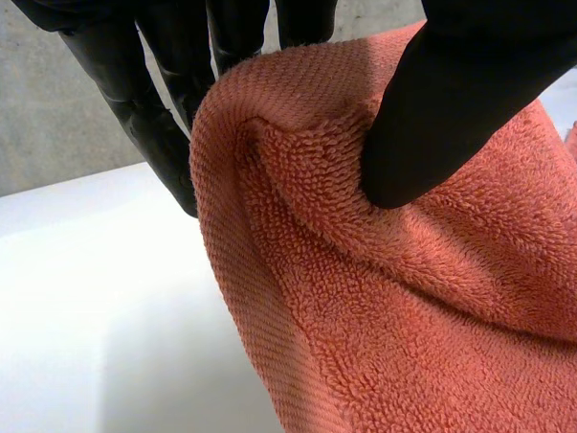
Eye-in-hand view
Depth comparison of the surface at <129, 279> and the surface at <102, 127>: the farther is the surface at <102, 127>.
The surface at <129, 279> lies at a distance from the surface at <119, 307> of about 3.9cm.
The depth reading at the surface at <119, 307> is 30.9cm.
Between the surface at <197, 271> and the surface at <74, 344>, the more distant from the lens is the surface at <197, 271>.
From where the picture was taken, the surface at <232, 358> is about 25.1cm away.
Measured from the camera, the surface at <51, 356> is 26.9cm away.
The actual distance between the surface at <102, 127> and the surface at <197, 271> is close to 38.1cm.
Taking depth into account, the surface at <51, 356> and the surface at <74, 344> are 1.6cm apart.
